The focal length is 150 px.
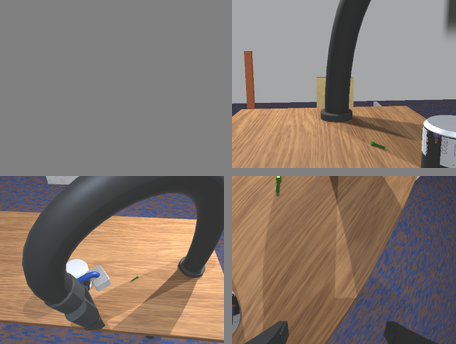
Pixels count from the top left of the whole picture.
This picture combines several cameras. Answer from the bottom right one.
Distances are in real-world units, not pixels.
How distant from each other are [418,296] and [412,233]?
2.149 ft

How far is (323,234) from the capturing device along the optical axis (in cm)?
18.5

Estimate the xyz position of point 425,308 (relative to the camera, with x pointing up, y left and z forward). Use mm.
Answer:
(-498, -881, 1327)

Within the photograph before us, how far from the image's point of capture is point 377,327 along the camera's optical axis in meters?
1.149

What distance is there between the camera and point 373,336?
1.122 m

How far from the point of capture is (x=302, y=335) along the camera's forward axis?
154 mm

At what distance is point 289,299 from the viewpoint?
0.158 metres

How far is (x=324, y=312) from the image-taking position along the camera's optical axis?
167mm

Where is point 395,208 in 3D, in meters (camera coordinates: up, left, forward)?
(0.087, -0.089, 0.229)

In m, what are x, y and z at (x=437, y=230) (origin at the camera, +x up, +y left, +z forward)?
(0.387, -1.226, 1.608)

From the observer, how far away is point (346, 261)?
18.7 cm

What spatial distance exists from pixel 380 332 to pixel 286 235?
1248 mm

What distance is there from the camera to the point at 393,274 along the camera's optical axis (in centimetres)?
128.3

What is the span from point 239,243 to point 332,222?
0.129 meters

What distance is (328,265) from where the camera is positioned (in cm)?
17.9
